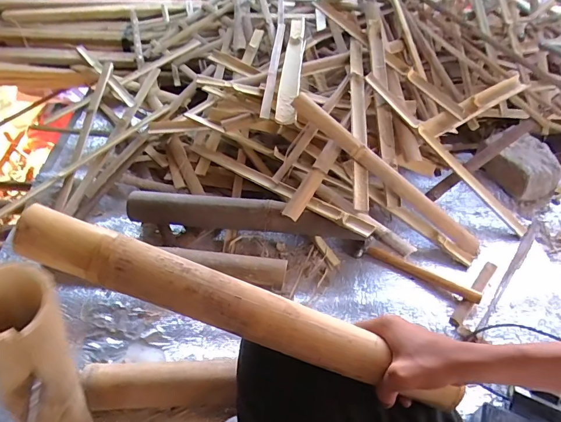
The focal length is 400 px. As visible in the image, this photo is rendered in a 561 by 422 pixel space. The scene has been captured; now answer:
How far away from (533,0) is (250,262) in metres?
1.26

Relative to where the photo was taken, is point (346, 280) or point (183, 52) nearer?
point (346, 280)

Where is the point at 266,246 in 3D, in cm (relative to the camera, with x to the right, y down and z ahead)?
(-3.1, 7.9, 88.7)

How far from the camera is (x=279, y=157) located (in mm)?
944

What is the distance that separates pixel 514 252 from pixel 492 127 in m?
0.51

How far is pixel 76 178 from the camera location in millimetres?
985

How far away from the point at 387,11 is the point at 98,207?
90.2 centimetres

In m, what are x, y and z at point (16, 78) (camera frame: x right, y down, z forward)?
(-0.880, -0.440, 1.317)

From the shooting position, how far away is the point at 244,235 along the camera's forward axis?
0.89 meters

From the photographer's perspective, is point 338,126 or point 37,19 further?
point 37,19

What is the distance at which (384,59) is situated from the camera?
1.01 m

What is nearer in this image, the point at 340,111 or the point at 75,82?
the point at 340,111

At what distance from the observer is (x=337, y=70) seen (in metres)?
1.06

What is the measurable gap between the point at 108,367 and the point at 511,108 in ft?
3.66

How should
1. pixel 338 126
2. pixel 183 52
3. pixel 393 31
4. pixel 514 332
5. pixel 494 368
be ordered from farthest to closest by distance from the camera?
1. pixel 183 52
2. pixel 393 31
3. pixel 338 126
4. pixel 514 332
5. pixel 494 368

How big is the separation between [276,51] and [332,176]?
1.255 ft

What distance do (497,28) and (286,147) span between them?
0.72 meters

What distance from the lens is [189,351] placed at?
714 millimetres

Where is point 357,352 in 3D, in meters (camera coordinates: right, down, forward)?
(0.086, 0.159, 0.446)

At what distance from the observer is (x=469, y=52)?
1.10 m

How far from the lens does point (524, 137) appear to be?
1.04 metres

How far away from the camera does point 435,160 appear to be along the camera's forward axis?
3.105ft

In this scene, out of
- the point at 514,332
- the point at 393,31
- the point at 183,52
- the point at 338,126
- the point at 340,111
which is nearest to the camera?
the point at 514,332
